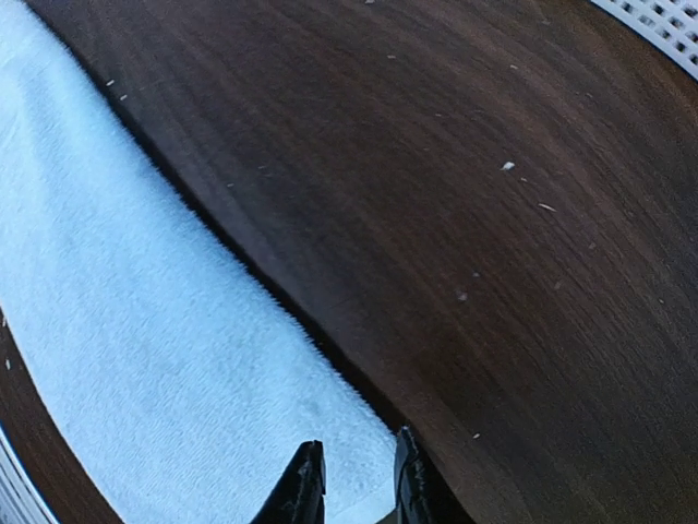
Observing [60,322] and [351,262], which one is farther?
[60,322]

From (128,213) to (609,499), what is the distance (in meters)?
0.280

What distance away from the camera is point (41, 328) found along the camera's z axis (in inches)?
6.84

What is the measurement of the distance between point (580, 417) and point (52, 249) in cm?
29.6

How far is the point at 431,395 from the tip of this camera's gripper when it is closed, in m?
0.056

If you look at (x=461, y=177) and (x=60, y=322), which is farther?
(x=60, y=322)

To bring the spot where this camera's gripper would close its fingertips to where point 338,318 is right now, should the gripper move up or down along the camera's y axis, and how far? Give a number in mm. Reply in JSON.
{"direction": "up", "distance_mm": 31}

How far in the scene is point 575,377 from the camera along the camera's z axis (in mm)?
131

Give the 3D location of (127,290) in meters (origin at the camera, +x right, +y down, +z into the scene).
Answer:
(-0.115, 0.016, 0.163)

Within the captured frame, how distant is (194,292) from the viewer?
0.513ft

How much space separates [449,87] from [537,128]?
42 millimetres

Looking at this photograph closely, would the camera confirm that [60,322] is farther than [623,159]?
Yes

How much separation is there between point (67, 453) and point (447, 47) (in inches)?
12.76

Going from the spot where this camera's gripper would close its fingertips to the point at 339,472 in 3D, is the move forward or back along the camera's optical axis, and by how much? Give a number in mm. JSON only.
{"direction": "forward", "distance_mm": 46}

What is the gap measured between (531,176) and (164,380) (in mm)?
191

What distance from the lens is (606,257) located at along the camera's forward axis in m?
0.132

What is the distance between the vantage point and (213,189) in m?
0.159

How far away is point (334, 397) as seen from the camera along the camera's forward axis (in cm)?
14.4

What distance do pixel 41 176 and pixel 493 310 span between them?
27.6cm

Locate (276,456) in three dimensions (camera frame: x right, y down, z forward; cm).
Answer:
(-3.5, 8.8, 14.7)

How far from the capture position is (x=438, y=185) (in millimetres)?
144

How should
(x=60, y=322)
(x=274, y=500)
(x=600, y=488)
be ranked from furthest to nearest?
1. (x=60, y=322)
2. (x=600, y=488)
3. (x=274, y=500)

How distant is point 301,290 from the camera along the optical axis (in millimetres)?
150

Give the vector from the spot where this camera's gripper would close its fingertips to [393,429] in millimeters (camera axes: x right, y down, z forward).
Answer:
(14, 15, 49)

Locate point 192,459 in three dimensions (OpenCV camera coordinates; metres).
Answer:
(-0.080, 0.099, 0.153)

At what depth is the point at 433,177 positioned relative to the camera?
0.145 meters

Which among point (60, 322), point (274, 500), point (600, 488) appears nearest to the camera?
point (274, 500)
